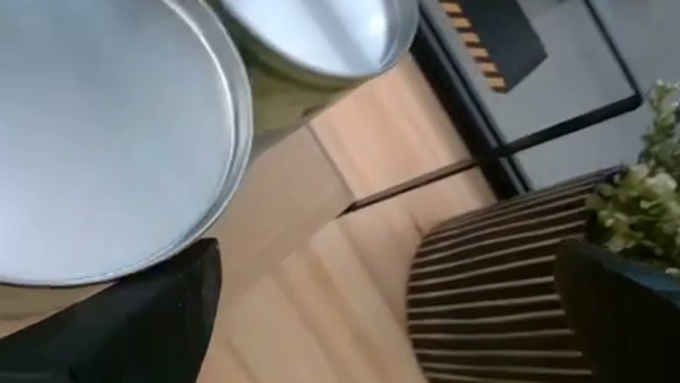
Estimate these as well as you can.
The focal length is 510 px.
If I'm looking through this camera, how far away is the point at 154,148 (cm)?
9

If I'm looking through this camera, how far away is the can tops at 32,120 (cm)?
8

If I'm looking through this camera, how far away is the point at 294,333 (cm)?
26

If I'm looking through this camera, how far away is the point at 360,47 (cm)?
13

